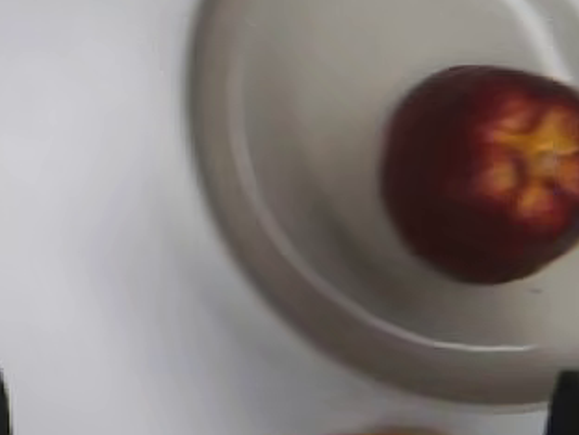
The spot at (516,168) and the plate near (275,60) sit about 0.106 m from each other.
The plate near (275,60) lies at roughly 0.348 m from the camera.
Measured point to point, the spot at (255,190) and the spot at (288,417) are 0.091 m apart.
The spot at (255,190) lies at roughly 0.344 m from the camera.
The spot at (516,168) sits 0.289 m from the camera.
The estimated depth of the spot at (288,417) from the camera is 0.360 m.
